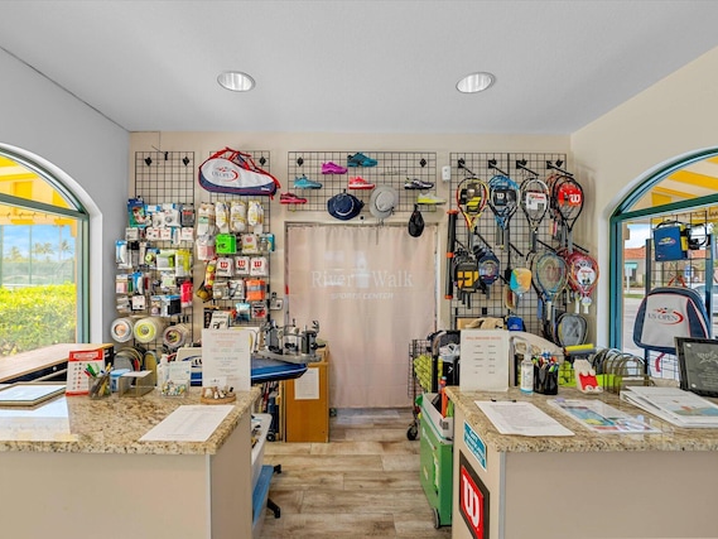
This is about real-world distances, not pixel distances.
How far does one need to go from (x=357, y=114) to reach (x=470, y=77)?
962 mm

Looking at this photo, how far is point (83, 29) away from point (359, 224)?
7.97 feet

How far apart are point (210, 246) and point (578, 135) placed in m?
3.72

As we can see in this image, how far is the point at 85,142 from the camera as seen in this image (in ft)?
9.36

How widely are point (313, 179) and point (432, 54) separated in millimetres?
1633

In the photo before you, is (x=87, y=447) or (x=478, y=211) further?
(x=478, y=211)

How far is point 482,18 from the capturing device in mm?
1920

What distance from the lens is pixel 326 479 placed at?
8.48ft

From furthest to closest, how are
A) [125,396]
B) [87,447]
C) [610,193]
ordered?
[610,193] > [125,396] > [87,447]

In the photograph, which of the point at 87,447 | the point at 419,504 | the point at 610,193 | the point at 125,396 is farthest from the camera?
the point at 610,193

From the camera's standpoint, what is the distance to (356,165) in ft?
11.1

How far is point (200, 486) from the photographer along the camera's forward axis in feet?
4.00

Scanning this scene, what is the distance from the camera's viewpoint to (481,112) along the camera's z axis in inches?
122

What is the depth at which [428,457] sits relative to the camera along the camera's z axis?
2.35 metres

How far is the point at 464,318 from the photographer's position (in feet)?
11.6

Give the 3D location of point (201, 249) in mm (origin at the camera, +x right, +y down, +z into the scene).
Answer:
(-1485, -191, 3240)

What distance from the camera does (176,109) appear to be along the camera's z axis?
115 inches

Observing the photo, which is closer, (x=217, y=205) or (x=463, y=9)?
(x=463, y=9)

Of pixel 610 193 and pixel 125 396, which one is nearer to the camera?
pixel 125 396

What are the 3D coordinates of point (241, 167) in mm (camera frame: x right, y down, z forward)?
(-1103, -957, 3244)

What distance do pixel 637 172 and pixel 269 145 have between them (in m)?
3.18

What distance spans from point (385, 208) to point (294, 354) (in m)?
1.69

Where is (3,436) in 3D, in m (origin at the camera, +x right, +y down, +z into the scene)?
(-1.28, 0.60, 1.21)
